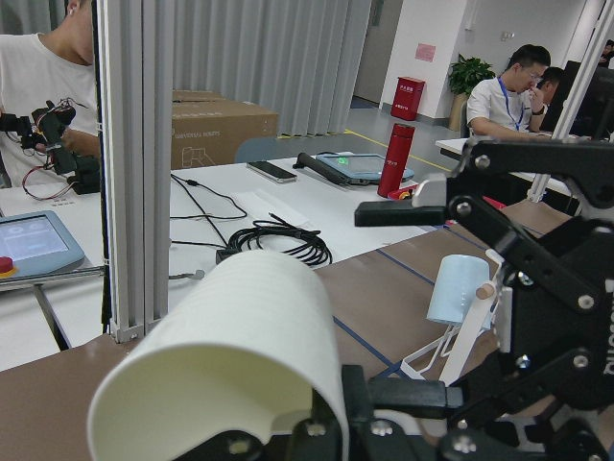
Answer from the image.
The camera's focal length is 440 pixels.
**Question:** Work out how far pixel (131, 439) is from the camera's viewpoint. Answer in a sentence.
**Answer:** Relative to the camera, pixel (131, 439) sits at a depth of 14.7 cm.

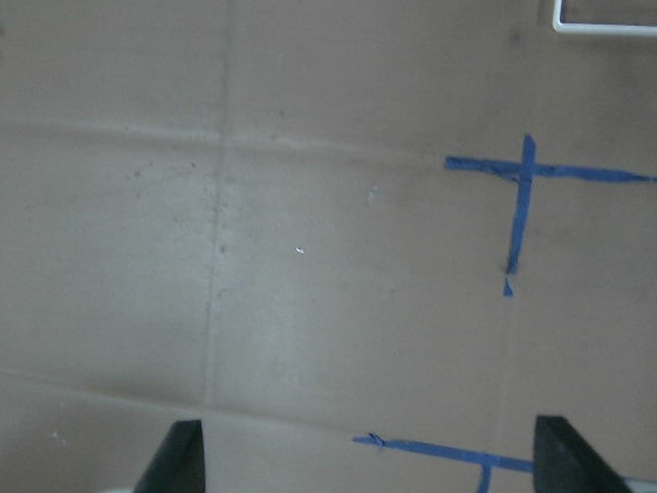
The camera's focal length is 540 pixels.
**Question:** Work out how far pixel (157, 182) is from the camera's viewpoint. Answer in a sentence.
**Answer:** Relative to the camera, pixel (157, 182) sits at a depth of 48.0 cm.

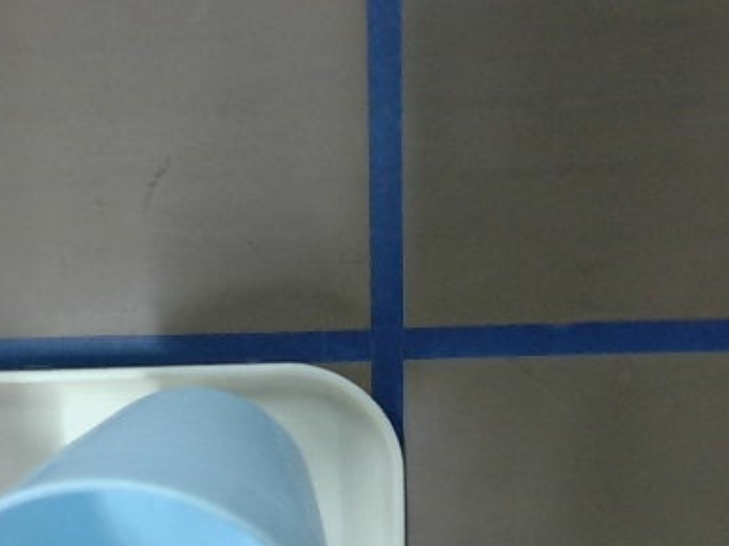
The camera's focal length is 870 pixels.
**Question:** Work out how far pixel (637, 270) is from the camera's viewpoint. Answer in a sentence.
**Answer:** Relative to the camera, pixel (637, 270) sits at a depth of 27.2 cm.

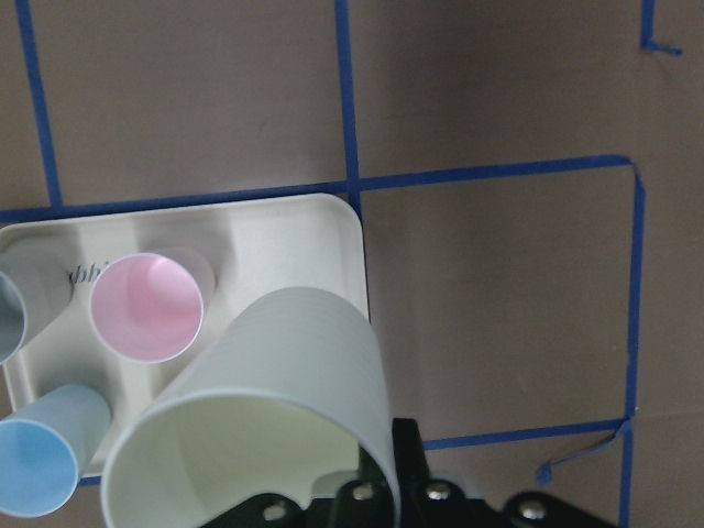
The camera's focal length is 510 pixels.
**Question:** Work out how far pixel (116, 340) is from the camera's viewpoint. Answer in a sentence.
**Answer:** Relative to the camera, pixel (116, 340) sits at a depth of 35.4 cm.

